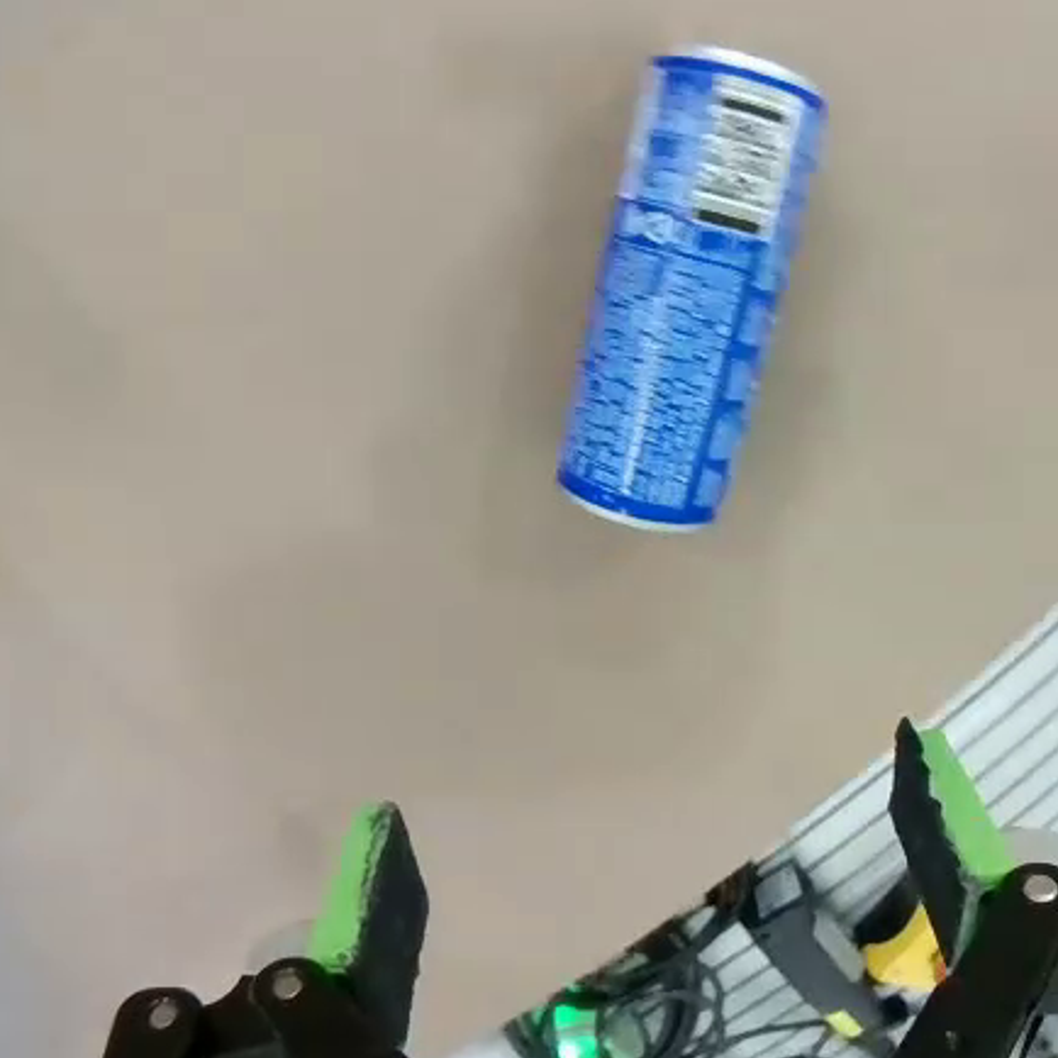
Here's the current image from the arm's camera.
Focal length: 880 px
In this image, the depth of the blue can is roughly 22 centimetres.
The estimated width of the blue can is 5 centimetres.
